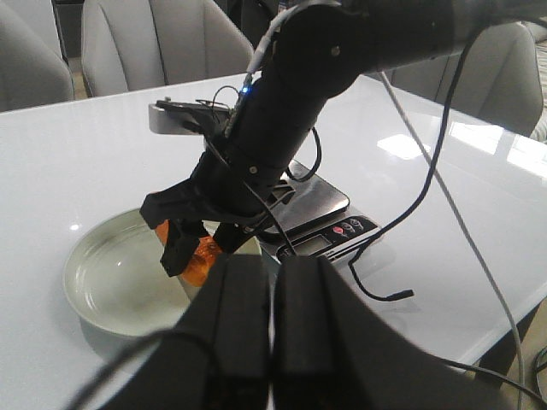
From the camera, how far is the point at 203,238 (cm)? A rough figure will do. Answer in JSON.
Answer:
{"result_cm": 40}
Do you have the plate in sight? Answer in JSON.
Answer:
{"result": true}
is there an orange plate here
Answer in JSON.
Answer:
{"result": false}
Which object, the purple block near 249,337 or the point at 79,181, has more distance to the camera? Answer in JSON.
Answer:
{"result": null}
